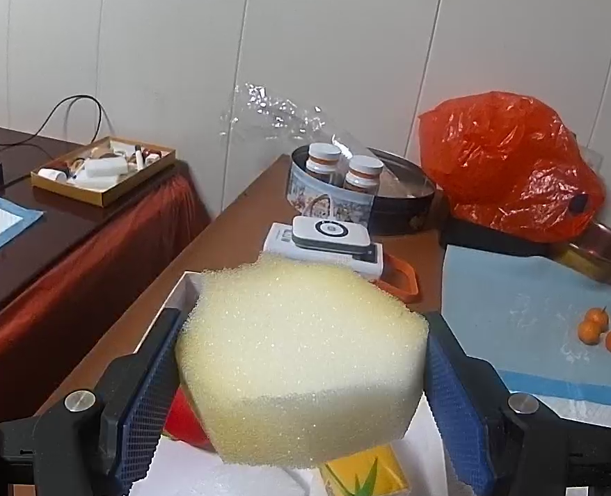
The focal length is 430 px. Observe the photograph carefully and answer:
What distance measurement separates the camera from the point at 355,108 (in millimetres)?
849

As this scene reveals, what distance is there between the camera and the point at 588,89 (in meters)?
0.705

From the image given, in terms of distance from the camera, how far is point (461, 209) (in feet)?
2.241

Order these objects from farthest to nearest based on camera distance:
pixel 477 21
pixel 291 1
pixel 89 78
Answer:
pixel 89 78
pixel 291 1
pixel 477 21

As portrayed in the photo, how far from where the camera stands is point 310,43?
0.804 m

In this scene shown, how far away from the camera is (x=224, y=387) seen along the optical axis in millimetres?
90

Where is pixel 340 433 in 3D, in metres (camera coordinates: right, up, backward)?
(0.008, -0.044, -0.095)

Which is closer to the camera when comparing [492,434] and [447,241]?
[492,434]

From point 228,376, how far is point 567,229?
65.3 cm

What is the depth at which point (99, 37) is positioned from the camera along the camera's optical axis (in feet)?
2.909

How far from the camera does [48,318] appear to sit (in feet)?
1.767

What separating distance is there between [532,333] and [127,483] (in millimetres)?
557

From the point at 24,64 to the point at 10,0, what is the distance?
21.5 cm

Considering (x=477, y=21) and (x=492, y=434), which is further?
(x=477, y=21)

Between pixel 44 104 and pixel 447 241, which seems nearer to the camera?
pixel 447 241

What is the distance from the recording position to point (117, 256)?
0.711 metres

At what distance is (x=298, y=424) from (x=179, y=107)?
3.156ft

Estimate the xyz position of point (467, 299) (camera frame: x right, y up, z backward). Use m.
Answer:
(0.221, -0.073, -0.555)

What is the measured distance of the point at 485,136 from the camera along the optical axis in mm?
606

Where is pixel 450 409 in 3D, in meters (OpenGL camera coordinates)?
(0.032, -0.036, -0.086)

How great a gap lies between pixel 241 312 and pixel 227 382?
2.2cm

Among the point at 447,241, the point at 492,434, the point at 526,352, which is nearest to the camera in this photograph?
the point at 492,434

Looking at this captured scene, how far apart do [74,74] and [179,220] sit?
0.511m
